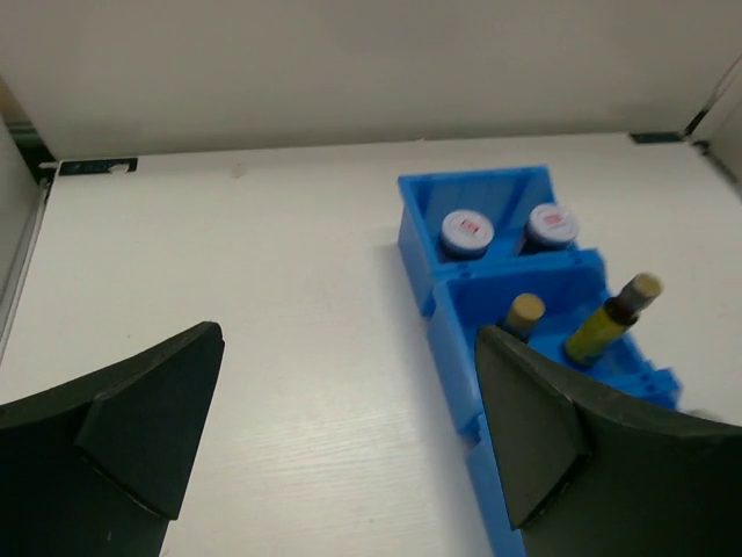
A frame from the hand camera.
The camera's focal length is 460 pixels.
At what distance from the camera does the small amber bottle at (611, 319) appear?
18.7 inches or so.

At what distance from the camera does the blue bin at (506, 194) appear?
24.1 inches or so.

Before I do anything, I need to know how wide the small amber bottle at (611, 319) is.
That'd be about 1.3 inches.

